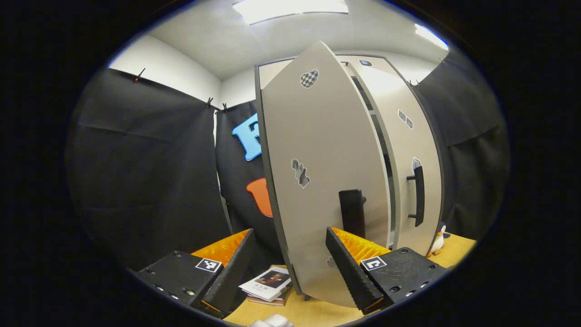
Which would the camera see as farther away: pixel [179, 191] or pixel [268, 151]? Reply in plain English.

I'd go with pixel [179, 191].

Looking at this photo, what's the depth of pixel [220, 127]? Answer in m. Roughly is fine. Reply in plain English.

That's 0.99m.

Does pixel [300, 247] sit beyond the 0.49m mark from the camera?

no

